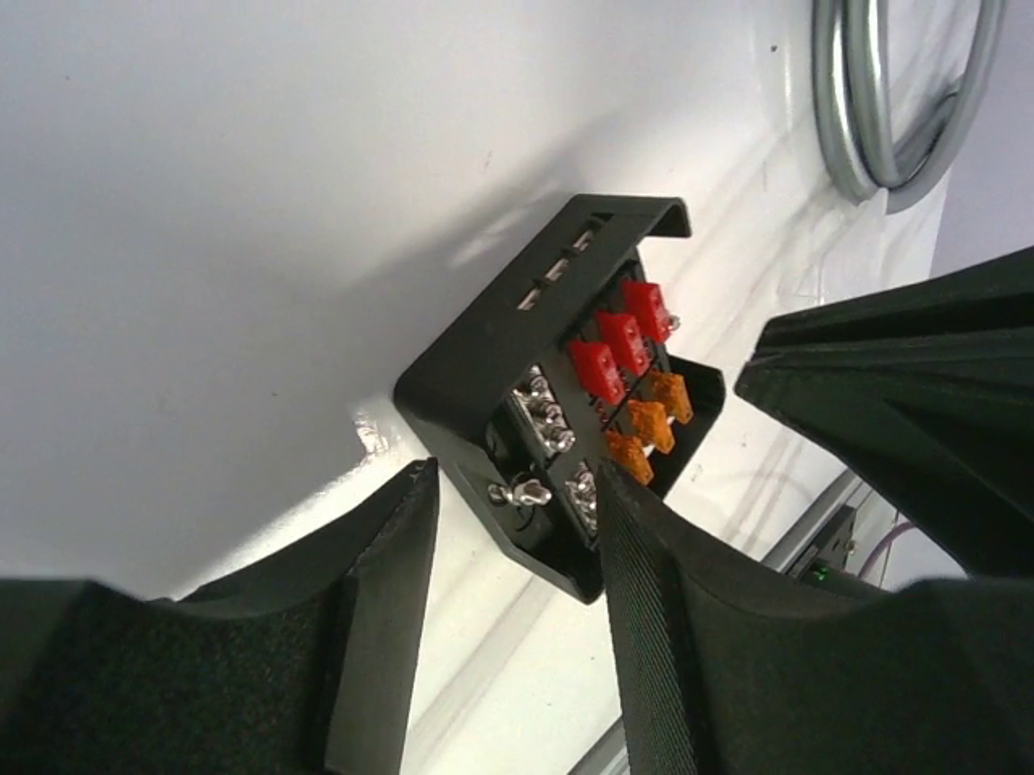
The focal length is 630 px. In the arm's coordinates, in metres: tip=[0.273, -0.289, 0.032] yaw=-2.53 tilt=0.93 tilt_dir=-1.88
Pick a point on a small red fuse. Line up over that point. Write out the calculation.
Small red fuse: pixel (619, 330)
Going straight down, the gripper lands at: (491, 466)
Gap right in the picture ≈ 0.039 m
Gap up in the picture ≈ 0.026 m
Picture right, in the arm's axes = (cos(yaw), sin(yaw)) = (cos(-2.53), sin(-2.53)) = (-0.819, -0.574)
Picture up, in the arm's axes = (-sin(yaw), cos(yaw)) = (0.574, -0.819)
Move = gap right · picture right + gap up · picture up = 0.039 · (-0.819, -0.574) + 0.026 · (0.574, -0.819) = (-0.017, -0.044) m
Goal = tip + move = (0.273, -0.289) + (-0.017, -0.044) = (0.256, -0.333) m
Length of the move = √((-0.017)² + (-0.044)²) = 0.047 m
Lined up before moving (within 0.02 m)? 0.047 ≥ 0.02, so no
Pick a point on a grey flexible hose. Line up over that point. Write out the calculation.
Grey flexible hose: pixel (849, 28)
Going straight down, the gripper lands at: (491, 466)
Gap right in the picture ≈ 0.213 m
Gap up in the picture ≈ 0.116 m
Picture right, in the arm's axes = (cos(yaw), sin(yaw)) = (cos(-2.53), sin(-2.53)) = (-0.819, -0.574)
Picture up, in the arm's axes = (-sin(yaw), cos(yaw)) = (0.574, -0.819)
Move = gap right · picture right + gap up · picture up = 0.213 · (-0.819, -0.574) + 0.116 · (0.574, -0.819) = (-0.108, -0.217) m
Goal = tip + move = (0.273, -0.289) + (-0.108, -0.217) = (0.165, -0.506) m
Length of the move = √((-0.108)² + (-0.217)²) = 0.242 m
Lined up before moving (within 0.02 m)? 0.242 ≥ 0.02, so no
